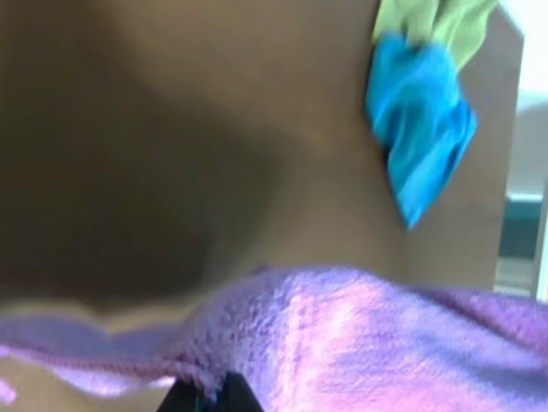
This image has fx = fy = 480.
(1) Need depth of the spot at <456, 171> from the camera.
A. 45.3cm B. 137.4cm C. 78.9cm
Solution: C
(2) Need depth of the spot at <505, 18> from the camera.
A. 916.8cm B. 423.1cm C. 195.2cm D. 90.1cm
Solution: D
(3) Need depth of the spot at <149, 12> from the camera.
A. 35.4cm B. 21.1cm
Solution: A
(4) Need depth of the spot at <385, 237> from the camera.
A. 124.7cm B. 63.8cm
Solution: B
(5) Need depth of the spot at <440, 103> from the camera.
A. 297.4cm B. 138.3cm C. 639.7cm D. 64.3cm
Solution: D
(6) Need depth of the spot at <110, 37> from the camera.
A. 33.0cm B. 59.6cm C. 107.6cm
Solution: A
